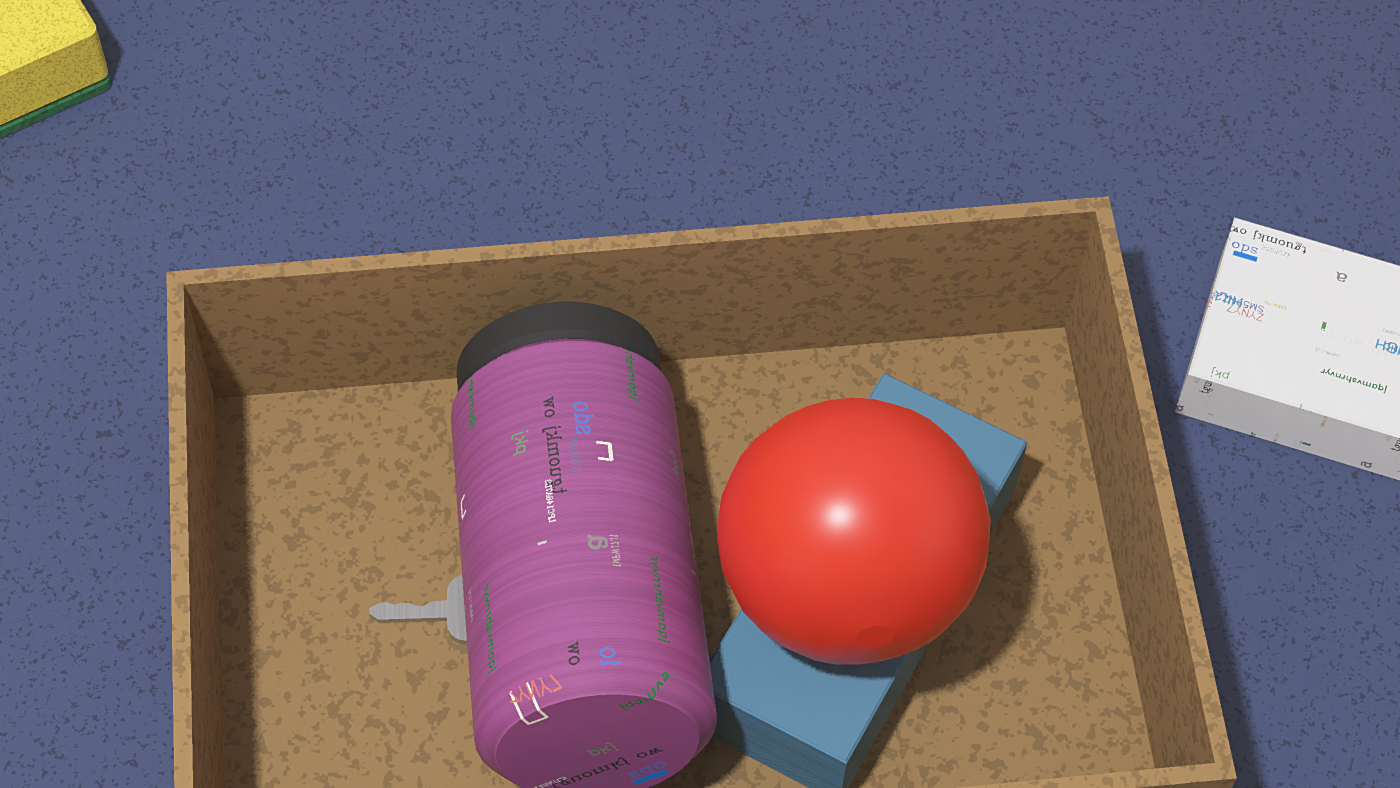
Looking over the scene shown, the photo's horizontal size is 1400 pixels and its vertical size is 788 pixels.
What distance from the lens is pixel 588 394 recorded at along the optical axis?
0.83 metres

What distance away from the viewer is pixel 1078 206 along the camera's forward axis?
2.861ft

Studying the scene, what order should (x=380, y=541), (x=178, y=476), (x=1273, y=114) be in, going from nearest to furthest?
(x=178, y=476) < (x=380, y=541) < (x=1273, y=114)

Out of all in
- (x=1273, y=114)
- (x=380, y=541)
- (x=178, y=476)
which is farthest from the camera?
(x=1273, y=114)

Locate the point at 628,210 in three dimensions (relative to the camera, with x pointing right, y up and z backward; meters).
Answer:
(-0.025, 0.064, -0.957)

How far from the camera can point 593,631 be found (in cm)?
77.9

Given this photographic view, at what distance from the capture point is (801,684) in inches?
32.62

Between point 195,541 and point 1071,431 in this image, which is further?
point 1071,431

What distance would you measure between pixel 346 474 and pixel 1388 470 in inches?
13.62

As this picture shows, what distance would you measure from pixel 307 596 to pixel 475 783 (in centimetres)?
8.5

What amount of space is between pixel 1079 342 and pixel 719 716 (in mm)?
183

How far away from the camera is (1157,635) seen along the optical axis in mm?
836

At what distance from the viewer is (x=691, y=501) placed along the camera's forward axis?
2.945 feet

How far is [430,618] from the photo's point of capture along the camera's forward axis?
0.87 meters

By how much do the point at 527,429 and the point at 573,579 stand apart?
58 millimetres

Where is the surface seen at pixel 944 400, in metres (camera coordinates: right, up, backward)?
(0.082, -0.002, -0.919)

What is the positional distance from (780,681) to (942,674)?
66 mm

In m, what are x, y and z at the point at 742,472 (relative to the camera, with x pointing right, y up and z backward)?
(0.012, -0.023, -0.796)

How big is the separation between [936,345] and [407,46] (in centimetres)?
22.5

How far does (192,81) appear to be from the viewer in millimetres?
981

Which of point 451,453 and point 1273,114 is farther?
point 1273,114

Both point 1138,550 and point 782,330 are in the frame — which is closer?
point 1138,550

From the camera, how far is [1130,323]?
0.85 meters
